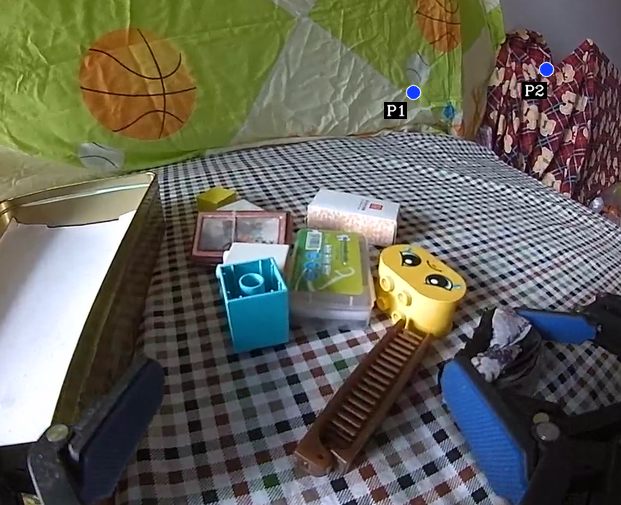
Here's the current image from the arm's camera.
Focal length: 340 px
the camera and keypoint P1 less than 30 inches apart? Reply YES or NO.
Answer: YES.
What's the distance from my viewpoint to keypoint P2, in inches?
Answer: About 25.4 inches.
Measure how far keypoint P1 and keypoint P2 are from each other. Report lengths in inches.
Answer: Around 19.5 inches, point to point.
